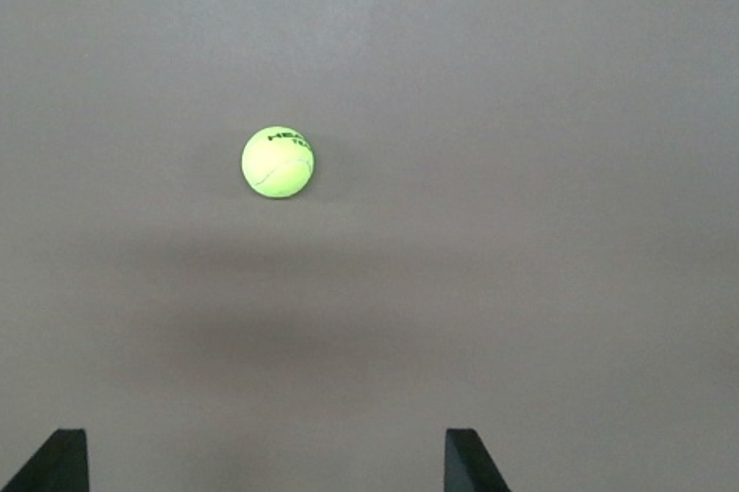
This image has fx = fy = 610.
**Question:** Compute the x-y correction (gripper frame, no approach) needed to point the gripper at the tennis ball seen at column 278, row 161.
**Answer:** 1.5 cm to the left, 7.2 cm up

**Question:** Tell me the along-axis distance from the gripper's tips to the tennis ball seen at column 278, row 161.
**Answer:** 38.1 cm

